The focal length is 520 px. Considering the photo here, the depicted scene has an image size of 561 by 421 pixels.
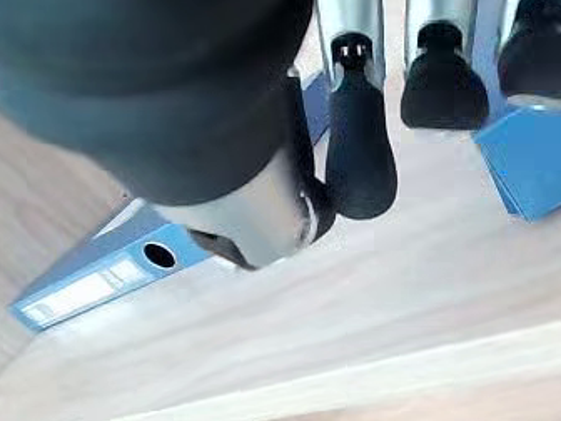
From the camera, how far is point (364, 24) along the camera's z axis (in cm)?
13.0

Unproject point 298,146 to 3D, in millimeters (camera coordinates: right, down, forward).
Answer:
(3, -12, 95)

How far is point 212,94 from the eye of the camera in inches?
2.52

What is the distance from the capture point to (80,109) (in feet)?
0.210

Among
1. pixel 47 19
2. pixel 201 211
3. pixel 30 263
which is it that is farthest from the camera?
pixel 30 263

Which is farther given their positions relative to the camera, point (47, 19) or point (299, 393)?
point (299, 393)

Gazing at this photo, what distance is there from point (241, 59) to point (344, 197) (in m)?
0.062

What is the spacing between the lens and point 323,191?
11.5 cm

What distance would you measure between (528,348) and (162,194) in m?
0.092

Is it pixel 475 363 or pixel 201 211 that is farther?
pixel 475 363

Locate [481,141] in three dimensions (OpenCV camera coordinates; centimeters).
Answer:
(5.7, -2.0, 14.4)

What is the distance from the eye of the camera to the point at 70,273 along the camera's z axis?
1.260 ft

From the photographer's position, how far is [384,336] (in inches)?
5.82

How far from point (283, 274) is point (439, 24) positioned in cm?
12.9

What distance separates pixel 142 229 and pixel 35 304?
0.421ft

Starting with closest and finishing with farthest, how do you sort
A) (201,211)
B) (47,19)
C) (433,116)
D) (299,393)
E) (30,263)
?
(47,19), (201,211), (433,116), (299,393), (30,263)

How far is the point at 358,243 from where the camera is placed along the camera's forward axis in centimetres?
20.4

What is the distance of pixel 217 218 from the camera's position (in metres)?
0.085

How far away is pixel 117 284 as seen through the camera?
1.187ft

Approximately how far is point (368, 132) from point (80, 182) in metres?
0.432

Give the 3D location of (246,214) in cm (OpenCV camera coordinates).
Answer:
(-0.5, 0.1, 8.7)

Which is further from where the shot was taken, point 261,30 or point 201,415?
point 201,415

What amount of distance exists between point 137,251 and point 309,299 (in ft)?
0.577
